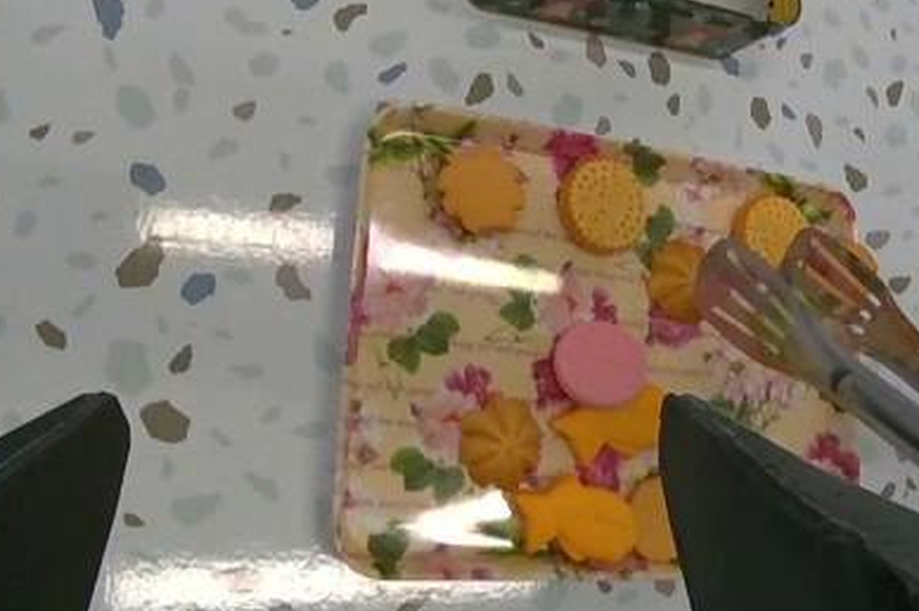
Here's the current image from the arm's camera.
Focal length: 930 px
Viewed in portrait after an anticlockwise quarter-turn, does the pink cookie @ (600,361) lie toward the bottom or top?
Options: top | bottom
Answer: top
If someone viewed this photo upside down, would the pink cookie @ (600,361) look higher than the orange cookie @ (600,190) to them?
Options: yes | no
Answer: yes
